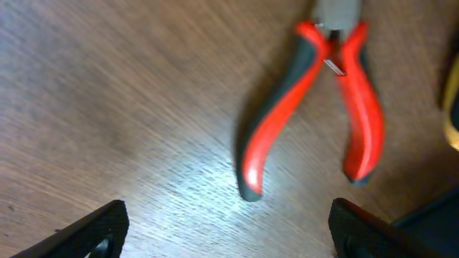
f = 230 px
### to get to the pliers @ column 338, row 29, which way does the gripper go and how far on each axis
Options: right 3.8cm; up 6.8cm; forward 1.5cm | left 3.8cm; up 6.8cm; forward 1.5cm | right 3.8cm; down 6.8cm; forward 1.5cm | left 3.8cm; down 6.8cm; forward 1.5cm
right 3.8cm; up 6.8cm; forward 1.5cm

